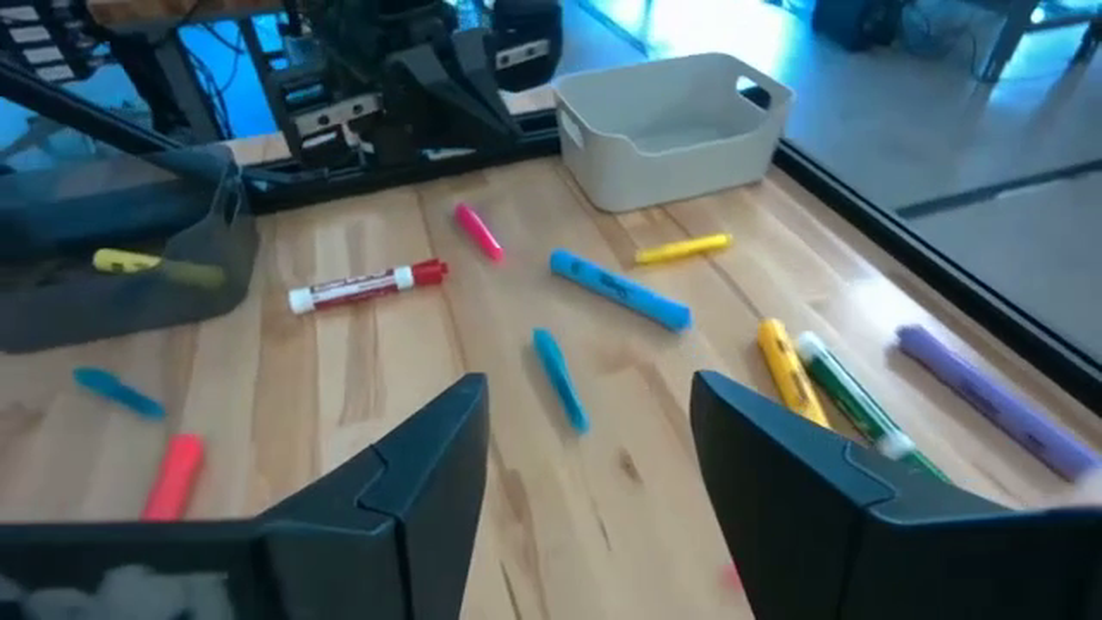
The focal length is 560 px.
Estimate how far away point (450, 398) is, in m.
0.09
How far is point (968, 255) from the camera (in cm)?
169.3
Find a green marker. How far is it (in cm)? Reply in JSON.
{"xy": [882, 431], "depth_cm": 31.7}
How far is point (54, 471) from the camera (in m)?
0.34
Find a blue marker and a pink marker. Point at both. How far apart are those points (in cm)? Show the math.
Blue marker: pixel (588, 274), depth ~ 43.0 cm
Pink marker: pixel (472, 224), depth ~ 49.7 cm
Difference across the image ~ 10.8 cm
Depth difference = 49.7 - 43.0 = 6.7 cm
Distance = sqrt(difference across the image**2 + depth difference**2) = sqrt(10.8**2 + 6.7**2) = 12.7 cm
